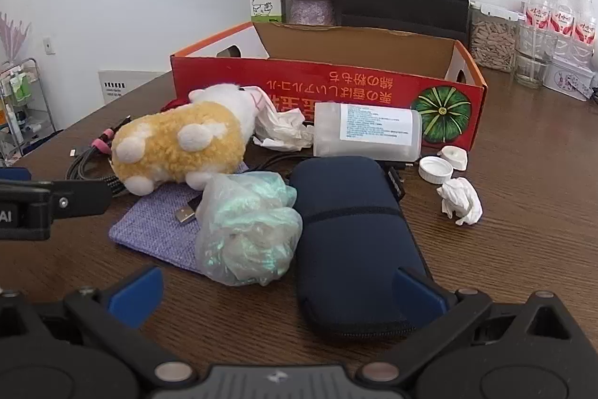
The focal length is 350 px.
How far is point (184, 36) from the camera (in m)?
0.98
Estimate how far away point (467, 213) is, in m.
0.22
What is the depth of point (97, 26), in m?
1.11
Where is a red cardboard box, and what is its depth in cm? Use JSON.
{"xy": [302, 66], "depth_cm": 31.8}
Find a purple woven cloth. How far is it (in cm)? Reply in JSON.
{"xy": [150, 228], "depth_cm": 23.4}
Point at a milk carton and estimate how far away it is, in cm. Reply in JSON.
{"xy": [266, 2], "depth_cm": 72.3}
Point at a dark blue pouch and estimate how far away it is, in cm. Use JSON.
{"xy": [355, 241], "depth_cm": 18.4}
